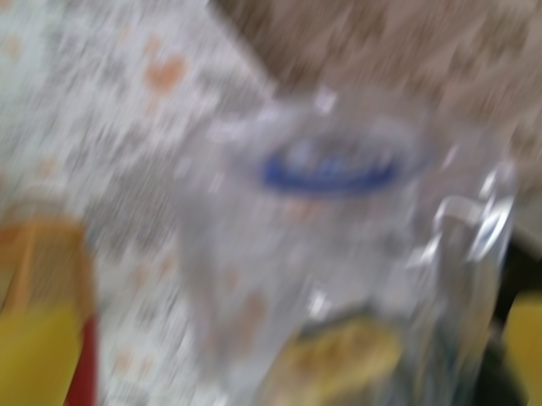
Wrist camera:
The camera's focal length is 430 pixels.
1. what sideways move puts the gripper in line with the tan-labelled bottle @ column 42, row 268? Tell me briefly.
Best guess: 0.143 m left.
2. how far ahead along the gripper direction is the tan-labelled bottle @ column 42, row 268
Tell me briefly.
Around 0.127 m forward.
